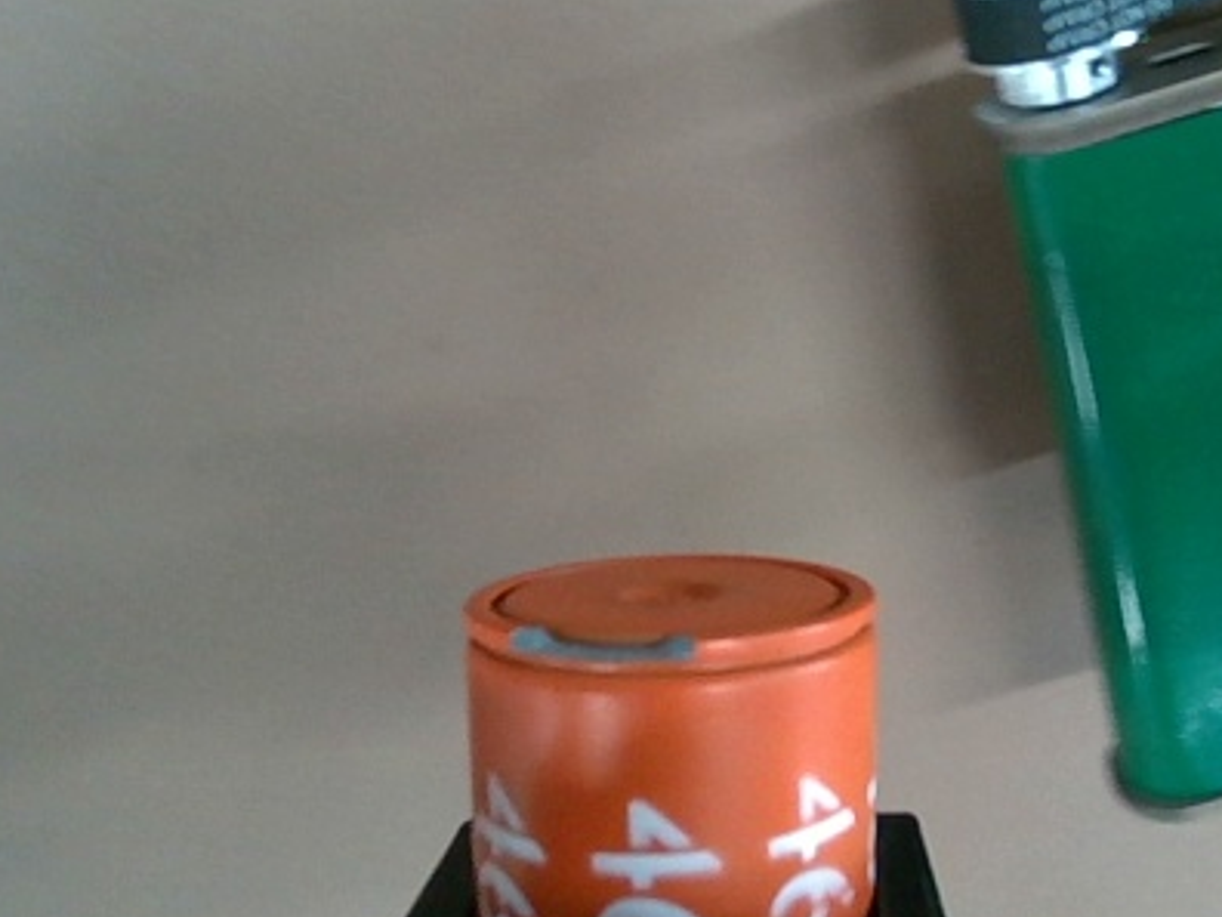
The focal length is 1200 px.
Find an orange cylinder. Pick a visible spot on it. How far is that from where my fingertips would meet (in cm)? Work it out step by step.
Where the fingertips would meet: at (691, 879), depth ~ 16.4 cm
Orange cylinder: at (671, 708), depth ~ 10.8 cm
Ahead = object depth - fingertip depth = 10.8 - 16.4 = -5.6 cm
Right of the fingertips ~ 0.2 cm
Down from the fingertips ~ -3.7 cm
Total distance = sqrt(ahead**2 + right**2 + down**2) = sqrt((-5.6)**2 + 0.2**2 + (-3.7)**2) = 6.7 cm
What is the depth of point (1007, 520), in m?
0.300
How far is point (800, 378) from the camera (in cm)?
27.4
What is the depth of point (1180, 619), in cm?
23.2
